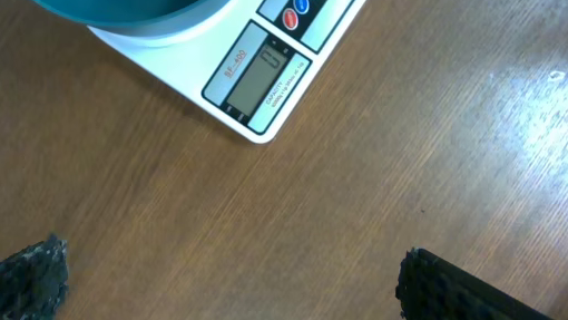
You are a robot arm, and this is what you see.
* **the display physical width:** 2cm.
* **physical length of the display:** 5cm.
